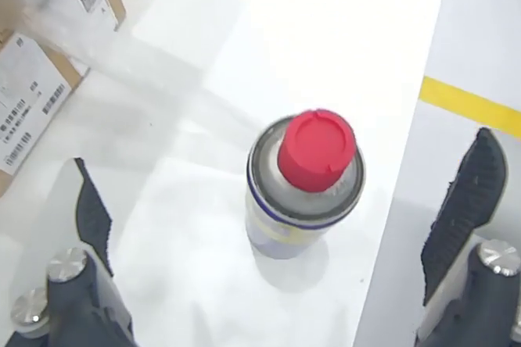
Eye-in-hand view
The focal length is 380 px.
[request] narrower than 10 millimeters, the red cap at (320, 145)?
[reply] no
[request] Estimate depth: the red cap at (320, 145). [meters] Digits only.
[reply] 0.170
